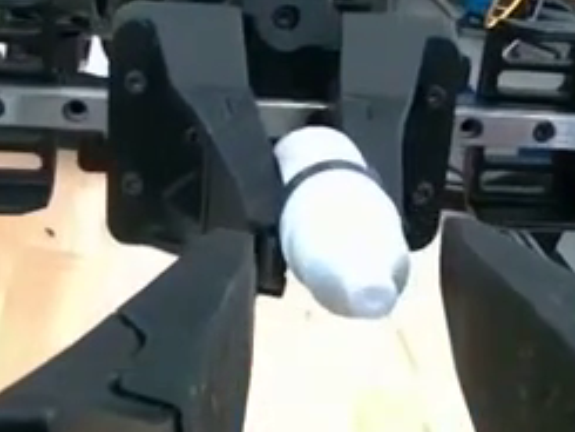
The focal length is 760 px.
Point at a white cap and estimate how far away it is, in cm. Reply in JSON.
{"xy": [341, 247], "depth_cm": 11.6}
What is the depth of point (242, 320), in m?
0.09
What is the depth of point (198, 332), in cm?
6.9
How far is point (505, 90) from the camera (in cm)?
22.0
